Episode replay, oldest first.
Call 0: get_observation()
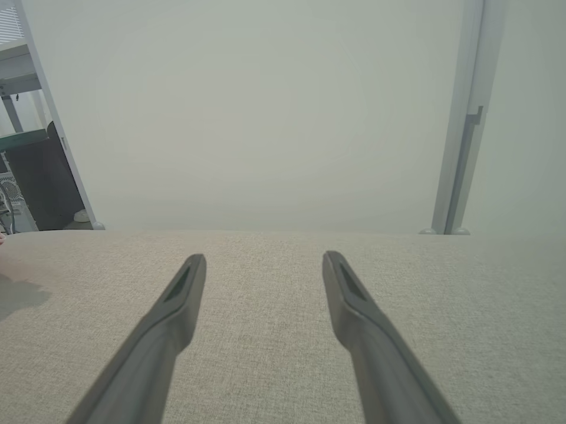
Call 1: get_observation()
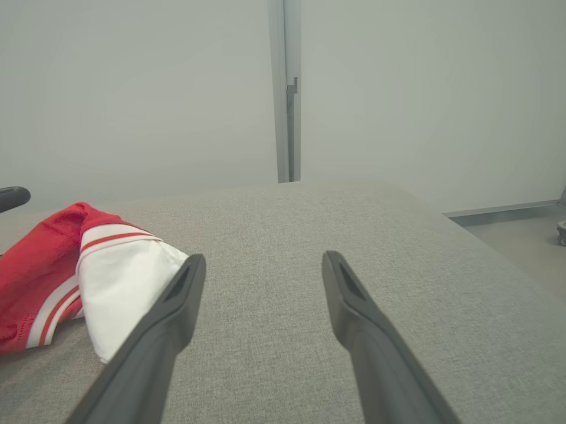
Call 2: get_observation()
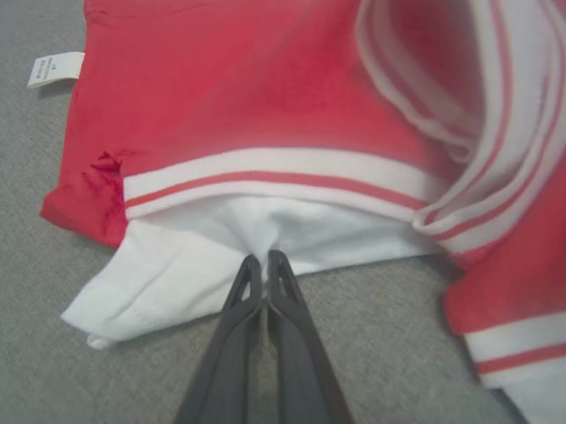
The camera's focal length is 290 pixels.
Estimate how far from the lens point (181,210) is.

4.0 inches.

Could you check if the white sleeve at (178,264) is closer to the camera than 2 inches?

Nope.

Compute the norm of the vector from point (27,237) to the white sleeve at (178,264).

3.4 inches.

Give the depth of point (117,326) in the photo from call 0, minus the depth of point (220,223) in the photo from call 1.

-4.7 inches.

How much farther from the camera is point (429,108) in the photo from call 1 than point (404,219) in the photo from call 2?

28.6 inches.

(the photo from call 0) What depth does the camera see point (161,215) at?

33.4 inches.

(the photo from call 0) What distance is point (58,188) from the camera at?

59.0 inches.

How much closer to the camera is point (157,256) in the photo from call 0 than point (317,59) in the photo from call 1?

13.3 inches.

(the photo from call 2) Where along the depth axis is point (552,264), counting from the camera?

3.2 inches.

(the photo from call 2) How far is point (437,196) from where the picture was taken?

3.8 inches.

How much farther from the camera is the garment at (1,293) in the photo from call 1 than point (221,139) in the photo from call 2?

2.8 inches.

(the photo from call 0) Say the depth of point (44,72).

29.0 inches.

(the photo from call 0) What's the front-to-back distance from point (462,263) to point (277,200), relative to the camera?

16.8 inches.

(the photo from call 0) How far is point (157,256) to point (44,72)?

28.6 inches.

